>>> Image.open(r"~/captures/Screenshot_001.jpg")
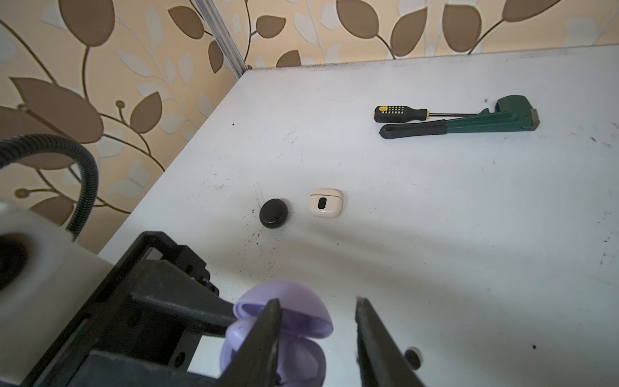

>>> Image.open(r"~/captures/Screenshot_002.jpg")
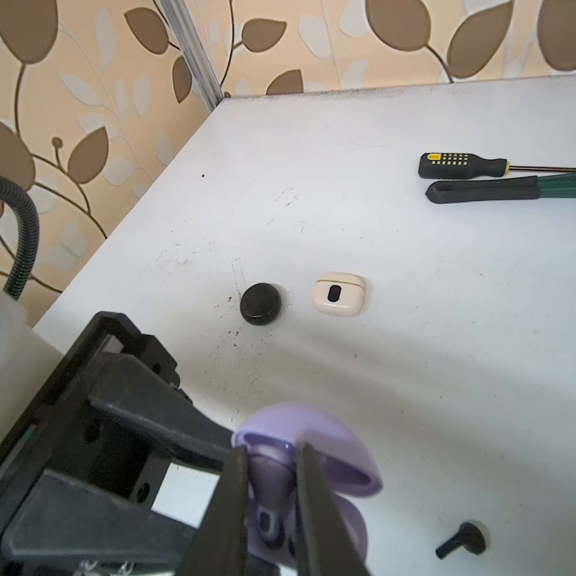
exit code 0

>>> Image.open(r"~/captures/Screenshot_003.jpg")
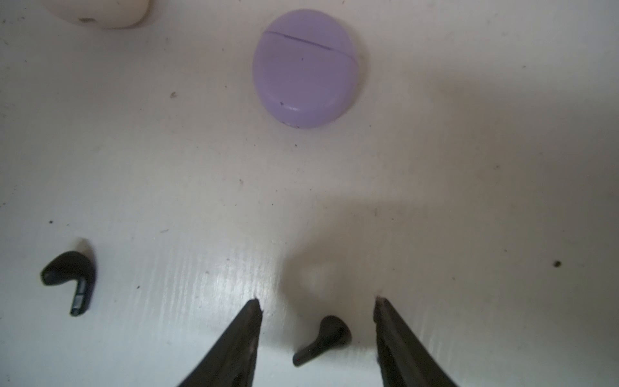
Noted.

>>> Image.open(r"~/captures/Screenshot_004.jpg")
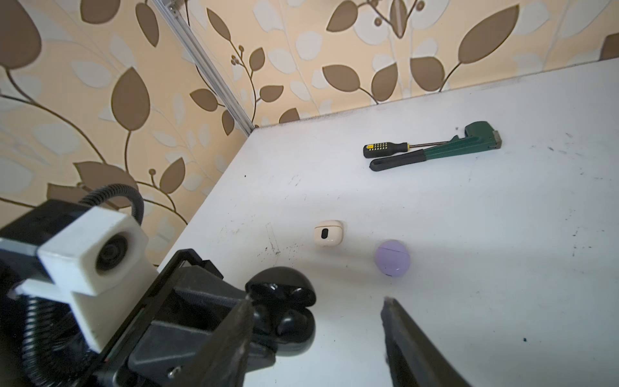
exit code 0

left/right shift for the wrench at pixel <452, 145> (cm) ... 25.4 right
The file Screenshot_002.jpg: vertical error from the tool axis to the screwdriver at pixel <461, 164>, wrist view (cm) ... 2.9 up
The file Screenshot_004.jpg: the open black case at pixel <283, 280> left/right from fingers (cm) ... 2.1 left
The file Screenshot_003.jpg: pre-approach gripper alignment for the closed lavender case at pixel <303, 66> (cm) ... 0.4 left, 8.9 up
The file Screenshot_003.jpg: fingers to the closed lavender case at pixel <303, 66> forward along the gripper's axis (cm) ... 4.5
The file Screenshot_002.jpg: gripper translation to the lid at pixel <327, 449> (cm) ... 1.8 right, 0.2 up, 0.3 forward
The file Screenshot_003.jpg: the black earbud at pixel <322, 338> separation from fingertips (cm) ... 2.1
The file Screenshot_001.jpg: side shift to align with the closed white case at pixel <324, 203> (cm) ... 1.6 right
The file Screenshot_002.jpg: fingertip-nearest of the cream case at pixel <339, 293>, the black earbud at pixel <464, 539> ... black earbud
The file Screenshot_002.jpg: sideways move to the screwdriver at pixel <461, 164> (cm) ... 22.6 right
